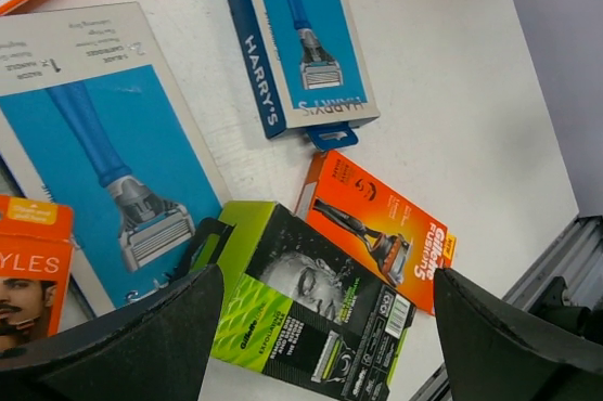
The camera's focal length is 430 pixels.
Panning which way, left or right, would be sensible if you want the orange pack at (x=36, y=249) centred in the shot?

Left.

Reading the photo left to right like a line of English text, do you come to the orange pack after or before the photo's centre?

Before.

